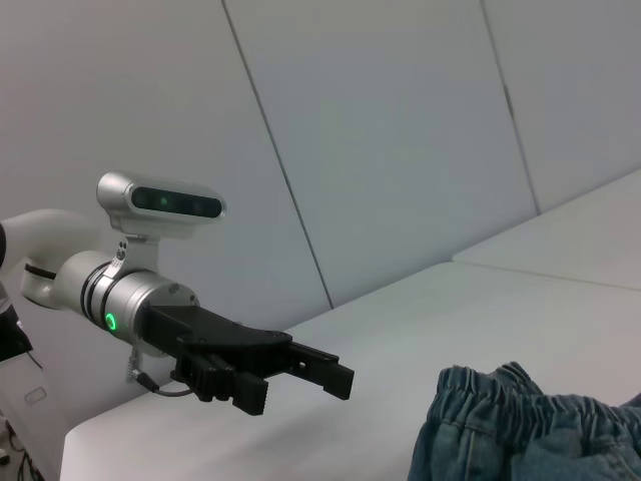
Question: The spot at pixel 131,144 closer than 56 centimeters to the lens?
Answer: Nope.

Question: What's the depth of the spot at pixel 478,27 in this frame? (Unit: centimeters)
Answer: About 94.1 centimeters.

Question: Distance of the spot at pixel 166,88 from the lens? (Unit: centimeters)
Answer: About 79.8 centimeters.

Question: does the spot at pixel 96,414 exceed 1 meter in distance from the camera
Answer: Nope.

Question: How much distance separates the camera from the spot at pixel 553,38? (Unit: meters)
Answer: About 0.986 meters.

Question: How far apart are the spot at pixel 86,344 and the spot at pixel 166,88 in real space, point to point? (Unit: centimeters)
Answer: About 34.7 centimeters.

